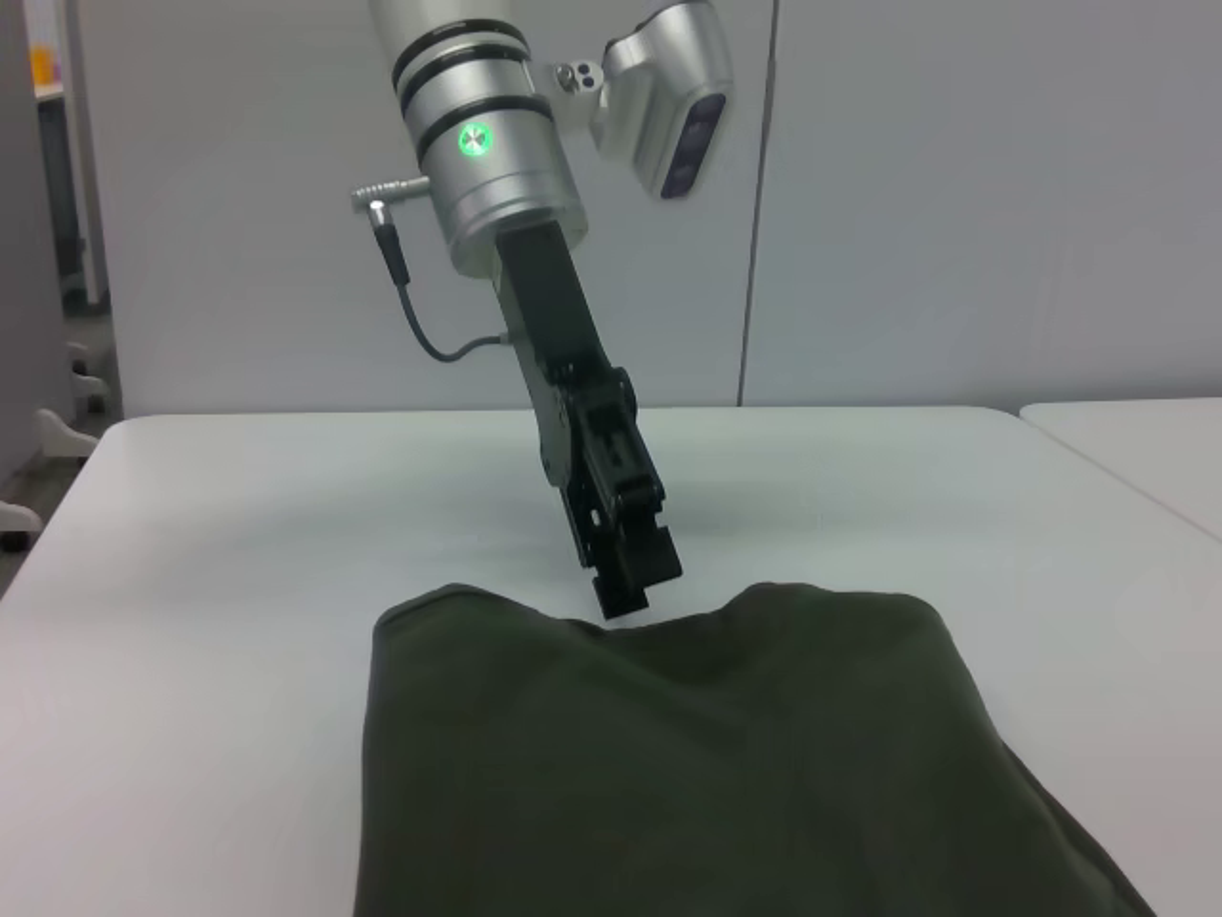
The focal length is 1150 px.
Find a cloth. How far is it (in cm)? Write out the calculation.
Position in the image: (787, 753)
Endpoints: (365, 751), (1009, 751)
Size in pixels = 1009 − 365 = 644 px
True size ≈ 21.9 cm
Depth = focal length × true size ÷ size in pixels = 1150 × 21.9 ÷ 644 = 39.1 cm
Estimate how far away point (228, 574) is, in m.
0.532
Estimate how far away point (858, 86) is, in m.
0.739
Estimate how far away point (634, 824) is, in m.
0.365
